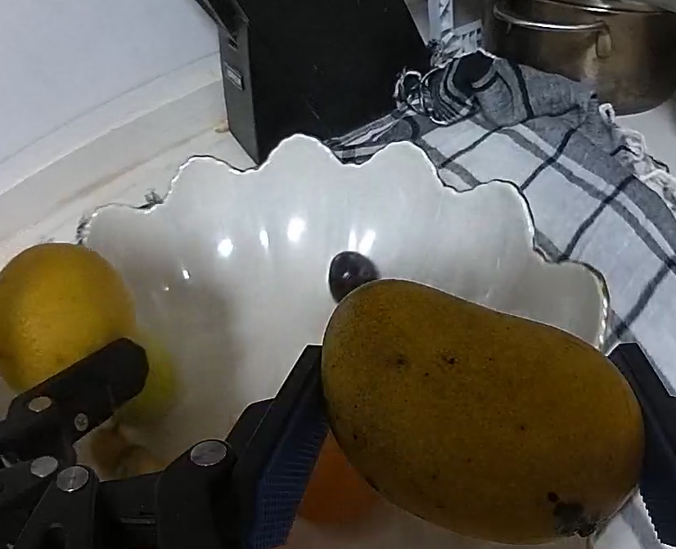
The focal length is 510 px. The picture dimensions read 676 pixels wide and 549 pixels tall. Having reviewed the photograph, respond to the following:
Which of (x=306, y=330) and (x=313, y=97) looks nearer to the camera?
(x=306, y=330)

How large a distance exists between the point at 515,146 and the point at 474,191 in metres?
0.13

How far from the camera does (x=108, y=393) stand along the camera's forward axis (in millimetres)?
136

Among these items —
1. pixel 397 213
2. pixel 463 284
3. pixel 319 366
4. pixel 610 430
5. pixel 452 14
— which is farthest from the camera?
pixel 452 14

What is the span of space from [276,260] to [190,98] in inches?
8.83

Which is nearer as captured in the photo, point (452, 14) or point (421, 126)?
point (421, 126)

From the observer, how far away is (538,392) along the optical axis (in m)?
0.08

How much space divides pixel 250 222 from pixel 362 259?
0.07m

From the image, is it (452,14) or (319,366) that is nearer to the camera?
(319,366)

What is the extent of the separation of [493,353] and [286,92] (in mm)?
300

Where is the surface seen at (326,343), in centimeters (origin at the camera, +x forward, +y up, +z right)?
(11.6, -1.6, -0.3)

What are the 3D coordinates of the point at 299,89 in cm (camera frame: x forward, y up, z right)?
(34.8, 13.1, -3.2)

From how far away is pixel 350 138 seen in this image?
0.39 m

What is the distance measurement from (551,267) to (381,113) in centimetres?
24.3

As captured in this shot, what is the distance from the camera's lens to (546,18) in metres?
0.31

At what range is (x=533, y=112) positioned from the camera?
0.33 meters

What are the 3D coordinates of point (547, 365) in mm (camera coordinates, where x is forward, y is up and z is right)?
(87, -18, 38)

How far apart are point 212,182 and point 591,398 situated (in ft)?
0.80

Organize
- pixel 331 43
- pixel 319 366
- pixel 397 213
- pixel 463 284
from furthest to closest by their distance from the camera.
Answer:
pixel 331 43, pixel 397 213, pixel 463 284, pixel 319 366

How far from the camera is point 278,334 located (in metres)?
0.27

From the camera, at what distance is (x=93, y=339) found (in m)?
0.15

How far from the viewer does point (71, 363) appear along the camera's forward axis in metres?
0.14

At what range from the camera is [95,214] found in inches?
10.38
